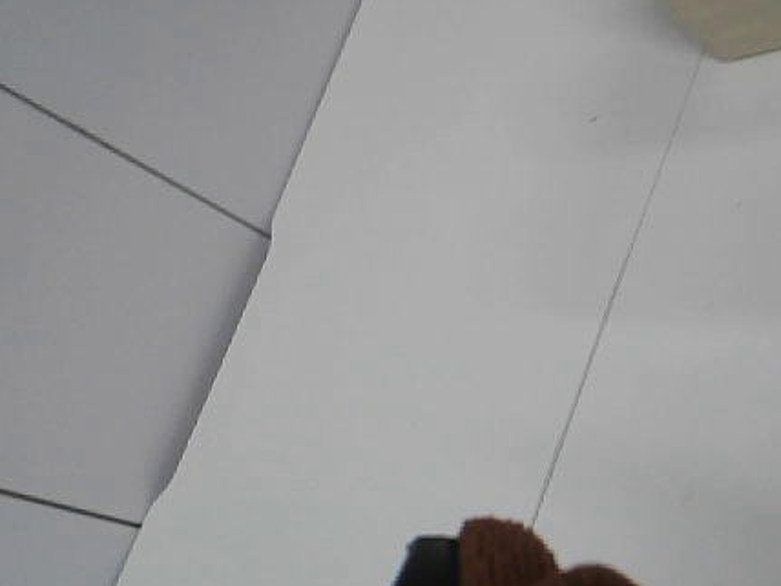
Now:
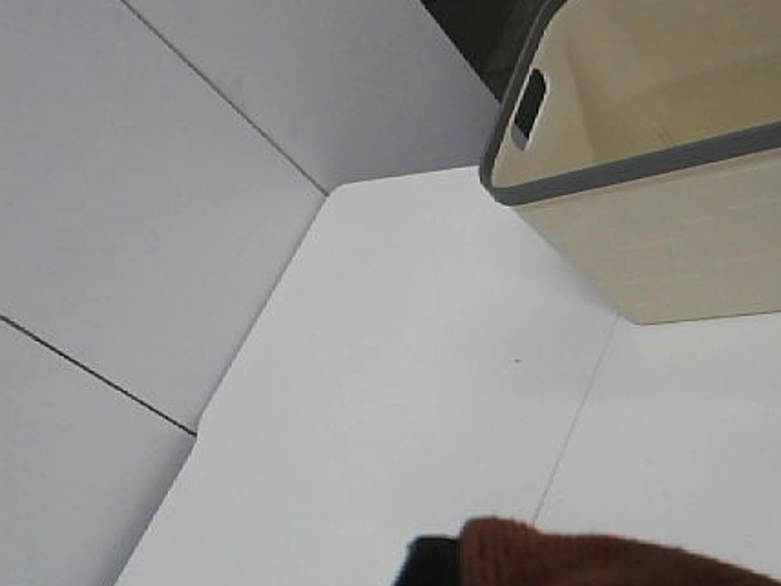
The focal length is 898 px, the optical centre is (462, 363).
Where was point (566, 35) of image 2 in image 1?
out of view
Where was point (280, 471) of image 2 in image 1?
[355, 262]
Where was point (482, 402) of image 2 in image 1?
[557, 168]
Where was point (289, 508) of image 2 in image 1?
[368, 296]
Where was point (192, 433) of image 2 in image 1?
[266, 235]
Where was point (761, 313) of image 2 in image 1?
out of view
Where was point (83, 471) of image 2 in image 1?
[164, 278]
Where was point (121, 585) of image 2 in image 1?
[216, 384]
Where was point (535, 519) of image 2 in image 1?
[621, 276]
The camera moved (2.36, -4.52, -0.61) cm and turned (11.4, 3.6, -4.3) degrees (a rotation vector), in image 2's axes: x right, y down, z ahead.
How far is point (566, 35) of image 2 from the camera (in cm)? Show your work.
Same point in image 1: out of view, so can't triangulate
Depth by eye: about 81.3 cm
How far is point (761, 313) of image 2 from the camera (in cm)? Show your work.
Same point in image 1: out of view, so can't triangulate
Depth by eye: about 73.2 cm
